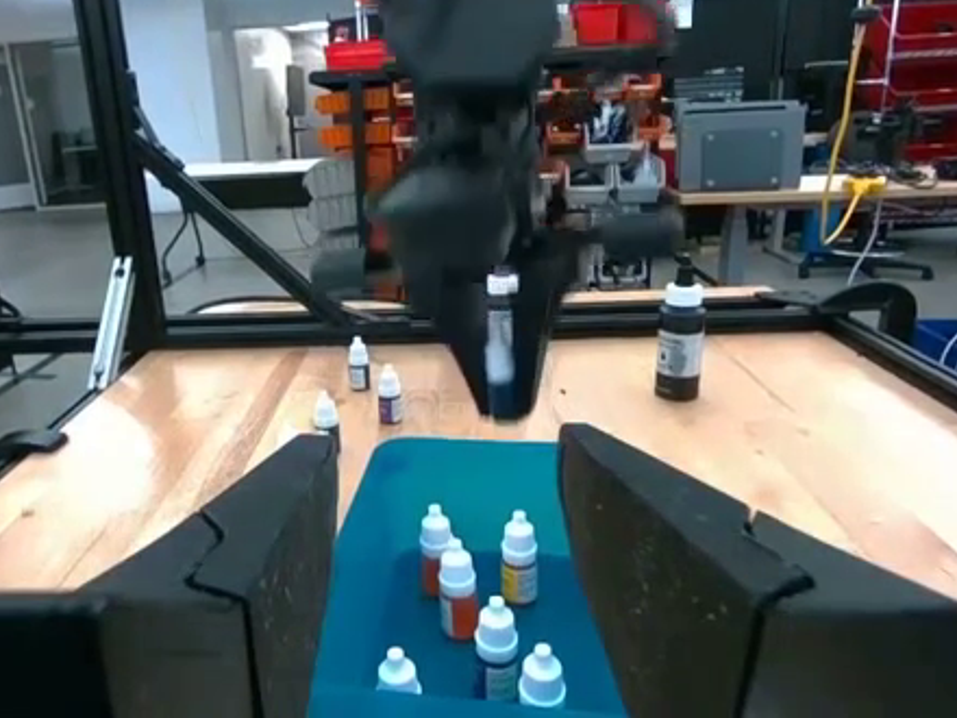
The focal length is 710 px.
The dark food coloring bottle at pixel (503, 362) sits 23.9 centimetres from the gripper's fingertips.
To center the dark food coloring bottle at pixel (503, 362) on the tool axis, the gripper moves 4.6 centimetres to the right and 8.0 centimetres down.
